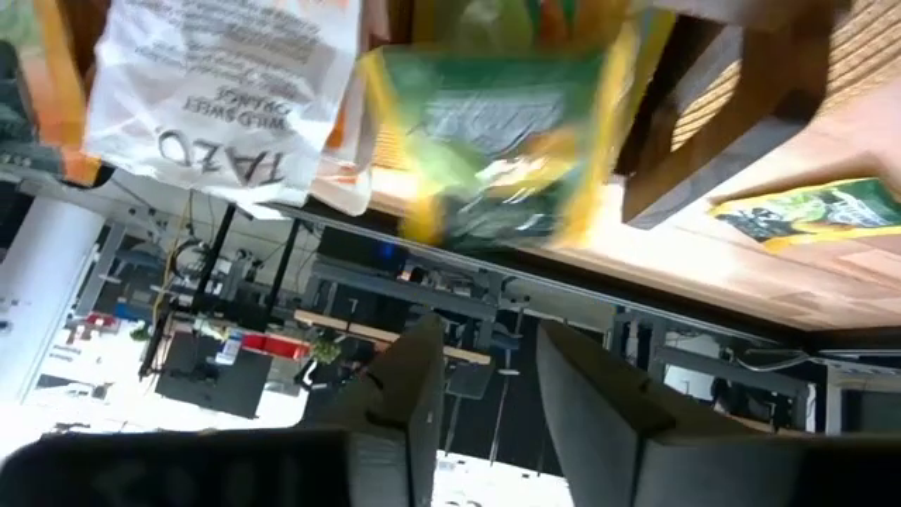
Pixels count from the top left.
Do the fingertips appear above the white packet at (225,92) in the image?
no

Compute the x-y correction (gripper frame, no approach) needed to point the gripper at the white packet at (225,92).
6.3 centimetres left, 5.6 centimetres up

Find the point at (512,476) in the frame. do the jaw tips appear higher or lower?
higher

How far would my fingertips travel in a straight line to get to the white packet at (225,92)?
8.5 centimetres

